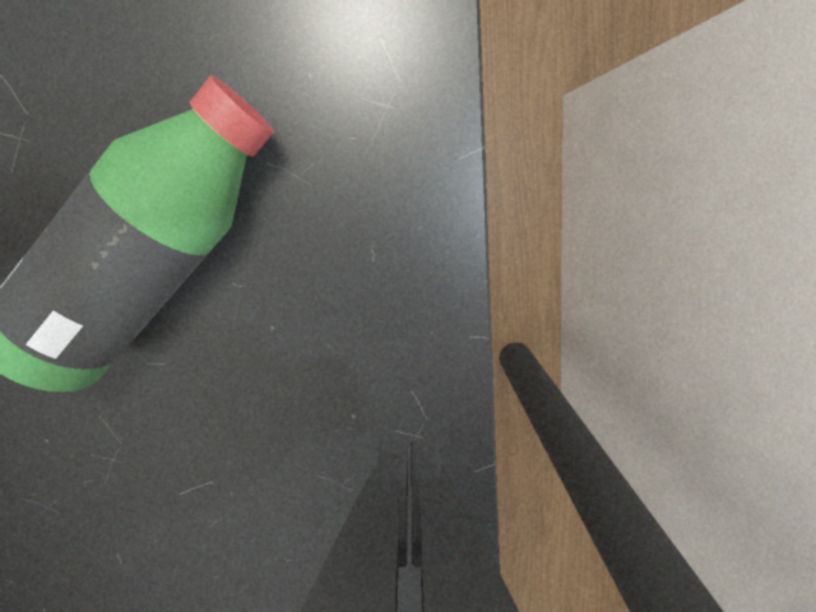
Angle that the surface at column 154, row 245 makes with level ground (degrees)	34
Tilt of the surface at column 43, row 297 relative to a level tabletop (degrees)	6
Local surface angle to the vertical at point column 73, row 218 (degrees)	59
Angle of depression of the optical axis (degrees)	75
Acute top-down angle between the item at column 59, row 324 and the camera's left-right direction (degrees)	46
